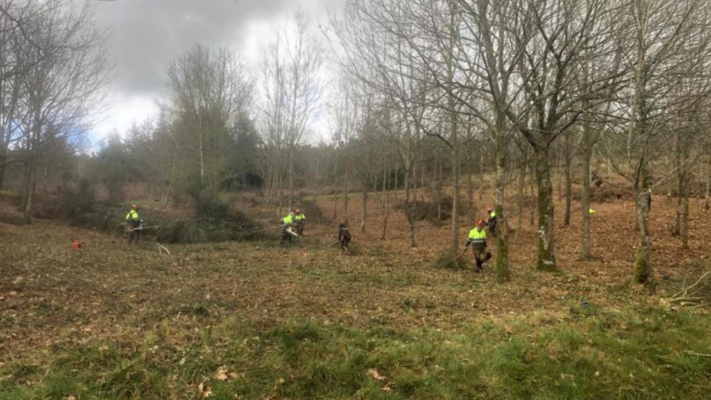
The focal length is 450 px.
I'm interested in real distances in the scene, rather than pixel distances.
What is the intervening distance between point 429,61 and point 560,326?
723cm

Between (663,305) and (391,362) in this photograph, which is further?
(663,305)

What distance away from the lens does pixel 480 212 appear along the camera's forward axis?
27241mm

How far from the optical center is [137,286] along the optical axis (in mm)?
9096

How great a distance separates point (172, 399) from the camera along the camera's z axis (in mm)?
4338

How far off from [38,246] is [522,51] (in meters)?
14.8

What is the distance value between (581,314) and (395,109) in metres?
6.43

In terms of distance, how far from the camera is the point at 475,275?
12.0 metres

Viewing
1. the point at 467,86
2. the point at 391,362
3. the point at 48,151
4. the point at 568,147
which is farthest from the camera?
the point at 48,151

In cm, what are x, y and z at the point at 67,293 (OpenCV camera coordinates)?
(-511, 166, 780)

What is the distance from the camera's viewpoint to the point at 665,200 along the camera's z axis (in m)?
24.8

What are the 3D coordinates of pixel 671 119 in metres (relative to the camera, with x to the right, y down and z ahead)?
(6.00, -1.53, 8.67)

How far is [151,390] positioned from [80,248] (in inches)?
478

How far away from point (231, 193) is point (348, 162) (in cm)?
778

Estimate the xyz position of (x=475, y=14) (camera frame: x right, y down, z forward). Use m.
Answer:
(2.58, -4.01, 9.73)

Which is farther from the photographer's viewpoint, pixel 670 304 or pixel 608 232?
pixel 608 232

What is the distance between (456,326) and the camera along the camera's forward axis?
6.87 m

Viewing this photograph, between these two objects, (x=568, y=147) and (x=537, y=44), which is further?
(x=568, y=147)

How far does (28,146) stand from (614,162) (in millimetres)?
23339

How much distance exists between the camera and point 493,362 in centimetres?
544

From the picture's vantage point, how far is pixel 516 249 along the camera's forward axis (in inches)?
701

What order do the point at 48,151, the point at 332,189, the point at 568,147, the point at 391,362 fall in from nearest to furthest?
the point at 391,362 < the point at 568,147 < the point at 48,151 < the point at 332,189

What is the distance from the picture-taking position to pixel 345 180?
27.0 metres
